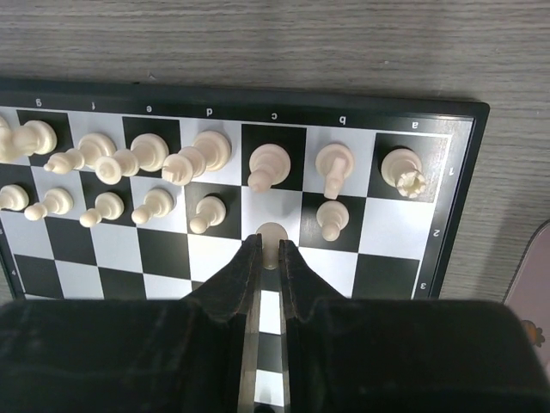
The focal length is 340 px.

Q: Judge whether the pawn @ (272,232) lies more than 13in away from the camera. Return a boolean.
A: false
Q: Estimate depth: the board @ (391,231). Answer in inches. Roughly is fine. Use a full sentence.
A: The board @ (391,231) lies at roughly 7in from the camera.
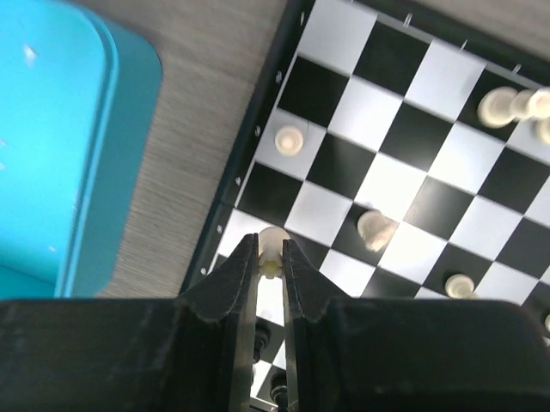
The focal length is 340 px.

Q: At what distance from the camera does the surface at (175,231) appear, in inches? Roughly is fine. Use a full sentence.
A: The surface at (175,231) lies at roughly 9in from the camera.
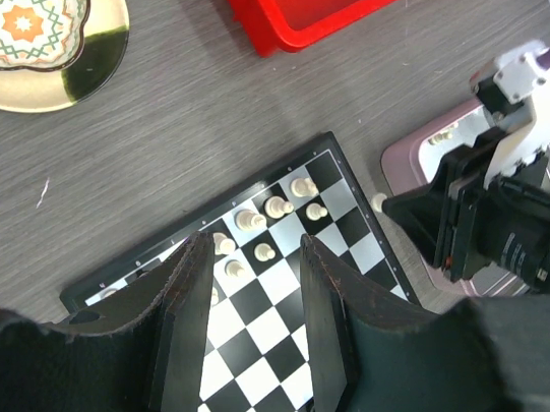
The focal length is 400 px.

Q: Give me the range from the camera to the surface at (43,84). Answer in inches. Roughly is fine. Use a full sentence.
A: The surface at (43,84) appears at a camera distance of 12in.
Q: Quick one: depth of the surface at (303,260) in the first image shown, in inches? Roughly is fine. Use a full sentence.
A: The depth of the surface at (303,260) in the first image shown is 4in.
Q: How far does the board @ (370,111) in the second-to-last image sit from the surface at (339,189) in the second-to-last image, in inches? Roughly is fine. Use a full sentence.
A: The segment joining the surface at (339,189) in the second-to-last image and the board @ (370,111) in the second-to-last image has a length of 2in.
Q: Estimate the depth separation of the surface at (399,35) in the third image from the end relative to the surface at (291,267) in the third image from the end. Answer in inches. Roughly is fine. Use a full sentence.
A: The range offset of the surface at (399,35) in the third image from the end beyond the surface at (291,267) in the third image from the end is 2in.
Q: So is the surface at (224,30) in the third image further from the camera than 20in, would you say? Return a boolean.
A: false
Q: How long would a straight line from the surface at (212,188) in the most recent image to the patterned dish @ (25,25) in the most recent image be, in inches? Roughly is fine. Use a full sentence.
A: distance from the surface at (212,188) in the most recent image to the patterned dish @ (25,25) in the most recent image is roughly 8in
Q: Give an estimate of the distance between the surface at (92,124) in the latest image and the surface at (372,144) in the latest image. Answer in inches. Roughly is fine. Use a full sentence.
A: Taking depth into account, the surface at (92,124) in the latest image and the surface at (372,144) in the latest image are 11in apart.
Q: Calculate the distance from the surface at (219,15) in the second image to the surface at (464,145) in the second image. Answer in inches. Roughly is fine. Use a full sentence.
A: Between the surface at (219,15) in the second image and the surface at (464,145) in the second image, the distance is 6in.
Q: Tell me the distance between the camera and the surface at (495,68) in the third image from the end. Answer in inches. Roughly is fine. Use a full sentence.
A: The picture puts the surface at (495,68) in the third image from the end at a depth of 6in.
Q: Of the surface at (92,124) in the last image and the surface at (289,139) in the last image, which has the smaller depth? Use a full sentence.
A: Between the surface at (92,124) in the last image and the surface at (289,139) in the last image, the one closer to the camera is the surface at (92,124) in the last image.
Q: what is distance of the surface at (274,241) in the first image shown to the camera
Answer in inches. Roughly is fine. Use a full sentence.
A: The depth of the surface at (274,241) in the first image shown is 6in.
